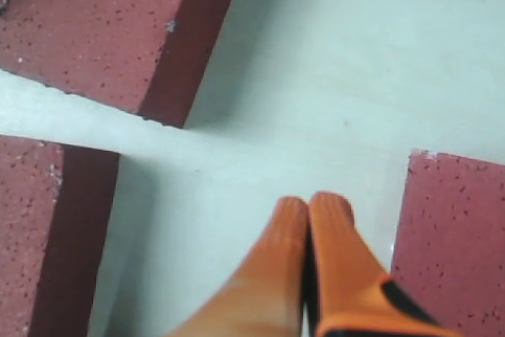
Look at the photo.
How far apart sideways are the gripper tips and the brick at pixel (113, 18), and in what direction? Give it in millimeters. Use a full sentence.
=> The arm's lateral step to align the jaws with the brick at pixel (113, 18) is 96 millimeters left.
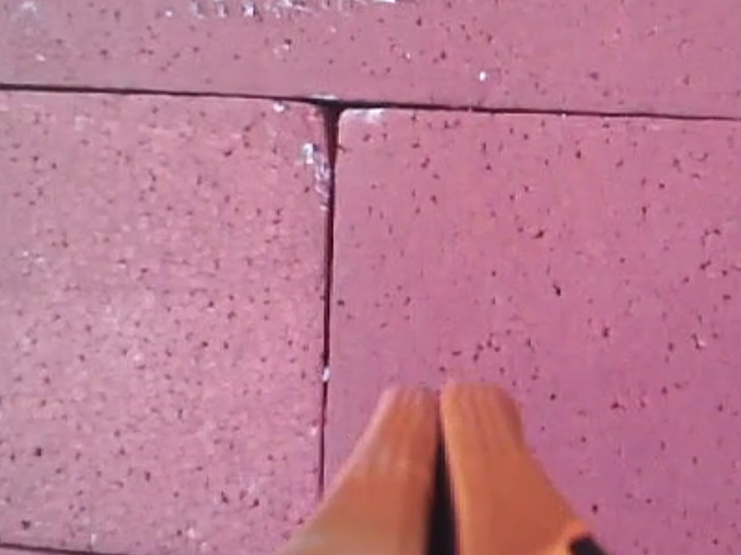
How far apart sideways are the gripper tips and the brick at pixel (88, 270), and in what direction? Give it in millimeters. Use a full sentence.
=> The arm's lateral step to align the jaws with the brick at pixel (88, 270) is 92 millimeters left.
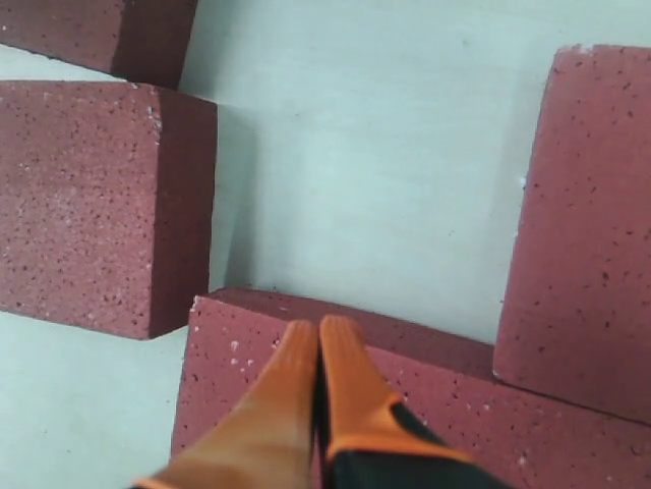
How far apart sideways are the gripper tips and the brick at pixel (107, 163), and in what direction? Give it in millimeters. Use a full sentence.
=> The arm's lateral step to align the jaws with the brick at pixel (107, 163) is 99 millimeters left.
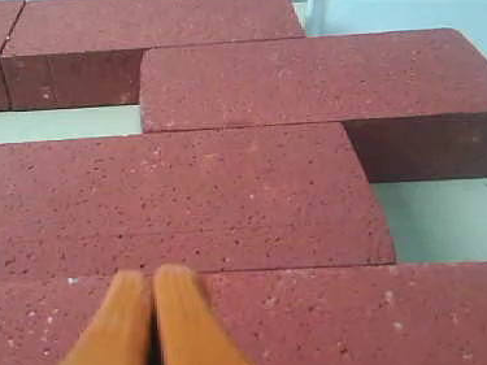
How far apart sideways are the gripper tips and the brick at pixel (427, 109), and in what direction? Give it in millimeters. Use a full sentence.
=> The arm's lateral step to align the jaws with the brick at pixel (427, 109) is 166 millimeters right.
